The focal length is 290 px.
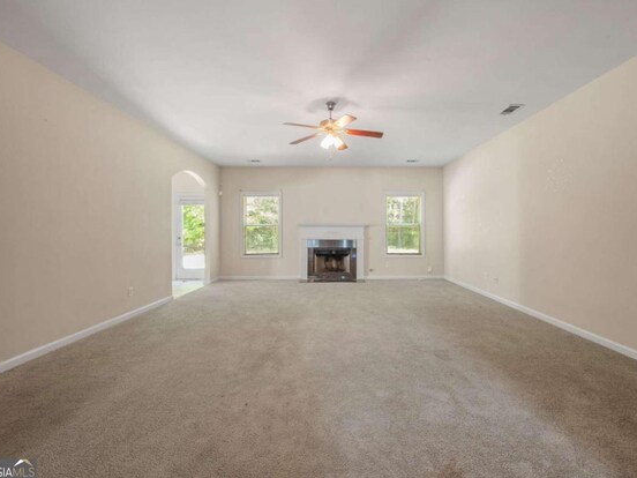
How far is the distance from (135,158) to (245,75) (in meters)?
2.12

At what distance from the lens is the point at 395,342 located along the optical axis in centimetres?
288

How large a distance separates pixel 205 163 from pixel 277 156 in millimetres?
1546

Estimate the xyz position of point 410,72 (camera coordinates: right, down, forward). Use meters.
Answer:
(0.87, -1.56, 2.68)

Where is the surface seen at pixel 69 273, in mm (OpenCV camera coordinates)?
(-2441, 334, 3024)

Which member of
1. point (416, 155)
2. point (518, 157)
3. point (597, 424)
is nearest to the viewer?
point (597, 424)

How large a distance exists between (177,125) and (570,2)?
4.32 meters

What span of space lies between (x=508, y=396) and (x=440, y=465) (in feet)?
2.86

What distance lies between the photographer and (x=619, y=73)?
2476 millimetres

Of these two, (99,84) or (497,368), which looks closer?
(497,368)

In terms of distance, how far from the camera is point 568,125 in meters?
3.07

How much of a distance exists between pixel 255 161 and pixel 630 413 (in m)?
6.17

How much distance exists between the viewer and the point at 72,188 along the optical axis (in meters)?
3.05

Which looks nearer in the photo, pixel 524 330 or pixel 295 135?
pixel 524 330

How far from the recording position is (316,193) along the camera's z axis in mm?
6776

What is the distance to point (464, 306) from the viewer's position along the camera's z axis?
420cm

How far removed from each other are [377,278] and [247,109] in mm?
4552

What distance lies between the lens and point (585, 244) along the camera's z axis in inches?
113

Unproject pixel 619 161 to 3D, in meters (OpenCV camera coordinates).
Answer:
(2.74, -0.71, 2.51)

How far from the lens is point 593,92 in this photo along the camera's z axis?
9.00 ft

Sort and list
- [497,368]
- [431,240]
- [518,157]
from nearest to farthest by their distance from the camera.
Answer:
[497,368] → [518,157] → [431,240]

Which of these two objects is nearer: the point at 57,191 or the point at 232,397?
the point at 232,397

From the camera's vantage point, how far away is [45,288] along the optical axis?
109 inches
